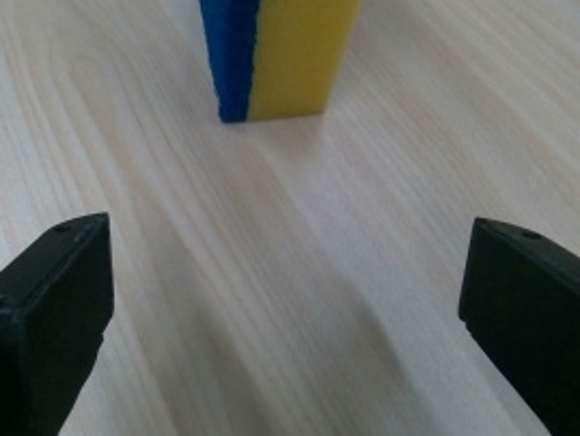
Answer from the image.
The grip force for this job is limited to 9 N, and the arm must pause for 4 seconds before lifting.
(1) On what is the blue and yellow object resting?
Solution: On a surface with wood grain
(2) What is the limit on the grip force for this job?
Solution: 9 N
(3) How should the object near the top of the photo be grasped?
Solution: It should be grasped with gentle, even pressure on opposite sides, as it appears soft and could be compressed.
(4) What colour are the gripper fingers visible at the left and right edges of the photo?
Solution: The gripper fingers are black.
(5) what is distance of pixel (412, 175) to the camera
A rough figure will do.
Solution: That's 6 inches.
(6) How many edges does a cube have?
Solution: Twelve edges
